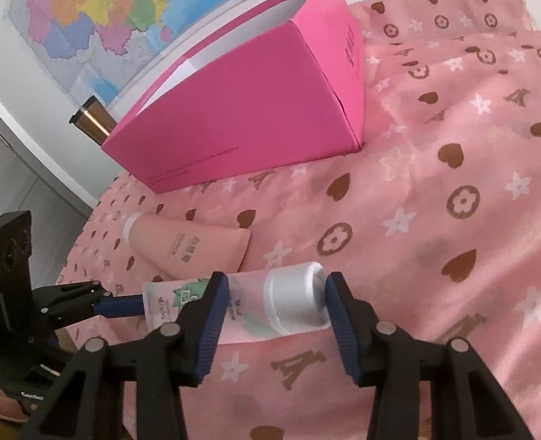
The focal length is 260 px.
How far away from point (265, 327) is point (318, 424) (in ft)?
0.18

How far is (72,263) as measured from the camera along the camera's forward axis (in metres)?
0.41

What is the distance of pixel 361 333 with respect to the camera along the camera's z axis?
0.07 meters

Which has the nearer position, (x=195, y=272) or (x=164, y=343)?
(x=164, y=343)

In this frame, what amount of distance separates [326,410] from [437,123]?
0.18 m

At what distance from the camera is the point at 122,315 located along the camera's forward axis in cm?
18.2

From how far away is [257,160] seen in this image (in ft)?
0.73

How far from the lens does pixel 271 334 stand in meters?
0.12

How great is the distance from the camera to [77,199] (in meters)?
1.23

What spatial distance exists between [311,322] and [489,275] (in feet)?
0.28

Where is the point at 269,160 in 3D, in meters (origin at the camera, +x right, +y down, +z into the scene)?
(-0.001, -0.050, 0.219)

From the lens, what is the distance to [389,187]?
143 mm

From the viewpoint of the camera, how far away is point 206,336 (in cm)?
7.9

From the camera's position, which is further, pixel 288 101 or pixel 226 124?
pixel 226 124

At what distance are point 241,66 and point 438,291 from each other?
0.538 ft

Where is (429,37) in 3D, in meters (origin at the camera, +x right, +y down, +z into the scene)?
(0.202, -0.231, 0.225)

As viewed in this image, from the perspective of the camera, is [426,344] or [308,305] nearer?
[426,344]

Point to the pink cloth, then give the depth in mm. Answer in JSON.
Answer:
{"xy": [498, 210], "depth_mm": 95}
